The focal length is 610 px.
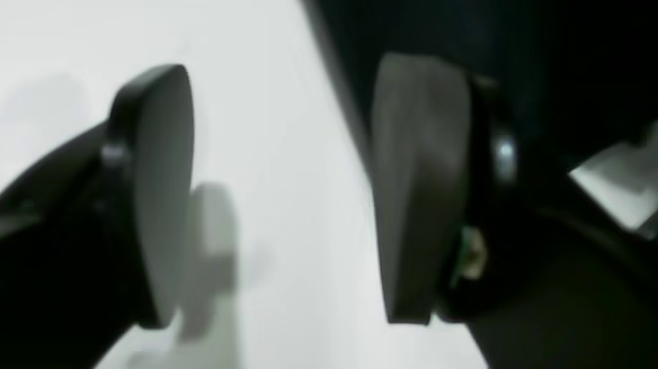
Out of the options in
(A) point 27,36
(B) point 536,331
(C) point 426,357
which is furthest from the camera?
(C) point 426,357

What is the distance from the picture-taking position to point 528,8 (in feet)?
1.00

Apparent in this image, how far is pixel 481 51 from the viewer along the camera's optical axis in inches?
11.42

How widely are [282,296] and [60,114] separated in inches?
4.15

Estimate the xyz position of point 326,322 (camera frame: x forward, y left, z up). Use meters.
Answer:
(0.248, 0.001, -0.055)

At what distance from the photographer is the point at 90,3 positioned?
0.20m

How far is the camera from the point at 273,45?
0.24 metres

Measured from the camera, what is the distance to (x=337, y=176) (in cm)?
25.0

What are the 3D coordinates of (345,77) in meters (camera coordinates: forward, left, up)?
(0.252, -0.007, 0.045)

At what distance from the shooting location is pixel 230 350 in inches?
9.01

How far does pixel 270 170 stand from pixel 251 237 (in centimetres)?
2.7

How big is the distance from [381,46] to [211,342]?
138 millimetres

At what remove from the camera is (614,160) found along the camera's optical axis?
1.100ft

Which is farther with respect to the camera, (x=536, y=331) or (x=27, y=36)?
(x=27, y=36)

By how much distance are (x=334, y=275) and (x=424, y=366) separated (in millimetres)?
61

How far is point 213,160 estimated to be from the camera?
0.23 metres

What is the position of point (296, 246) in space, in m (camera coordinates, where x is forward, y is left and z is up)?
(0.242, 0.013, -0.024)

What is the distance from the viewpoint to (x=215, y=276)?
8.92 inches

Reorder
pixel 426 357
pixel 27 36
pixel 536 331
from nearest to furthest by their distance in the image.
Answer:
pixel 536 331, pixel 27 36, pixel 426 357

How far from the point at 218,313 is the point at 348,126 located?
91 mm

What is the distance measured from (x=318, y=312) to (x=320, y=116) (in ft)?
0.26

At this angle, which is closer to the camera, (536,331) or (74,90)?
(536,331)
